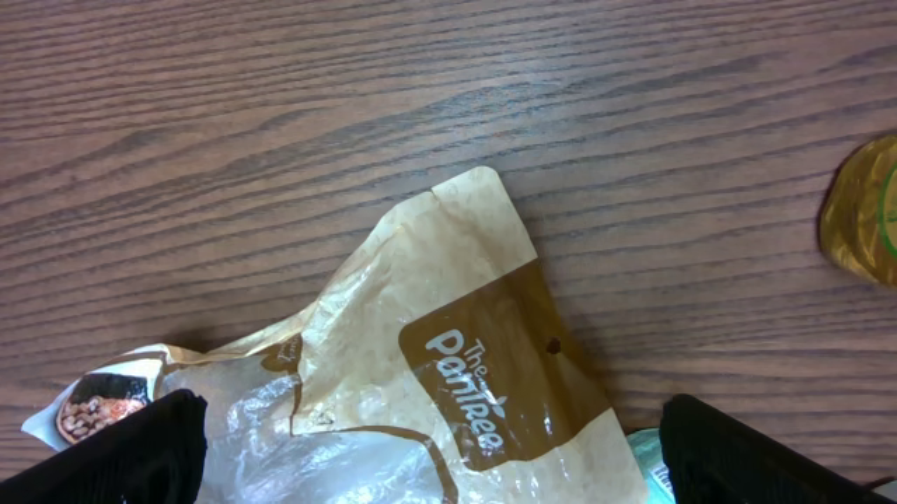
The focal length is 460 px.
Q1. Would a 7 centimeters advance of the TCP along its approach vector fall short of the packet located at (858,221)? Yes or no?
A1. Yes

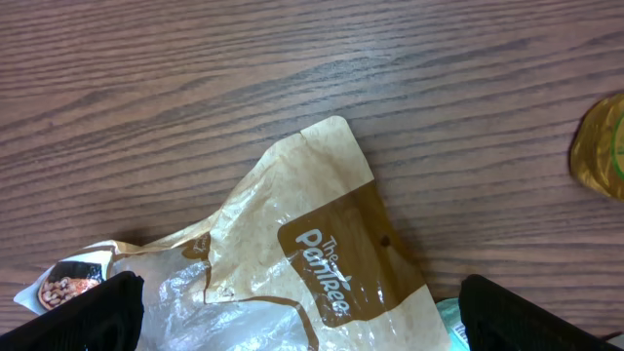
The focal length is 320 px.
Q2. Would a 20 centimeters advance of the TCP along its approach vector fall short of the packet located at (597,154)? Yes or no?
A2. No

